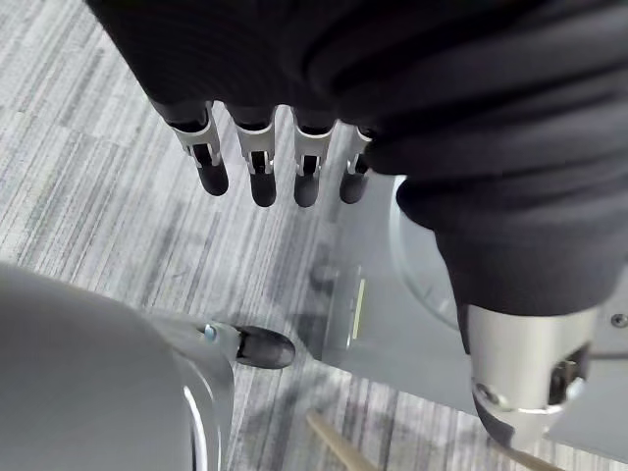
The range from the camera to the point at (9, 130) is 0.51 m.
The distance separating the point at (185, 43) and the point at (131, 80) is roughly 0.68 m.
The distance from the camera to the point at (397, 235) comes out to 0.39 m.
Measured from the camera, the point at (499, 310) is 0.06 m away.
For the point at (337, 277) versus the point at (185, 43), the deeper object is the point at (337, 277).
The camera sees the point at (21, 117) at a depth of 0.52 m.
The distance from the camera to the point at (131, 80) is 0.58 m.
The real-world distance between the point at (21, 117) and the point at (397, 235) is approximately 0.68 m.
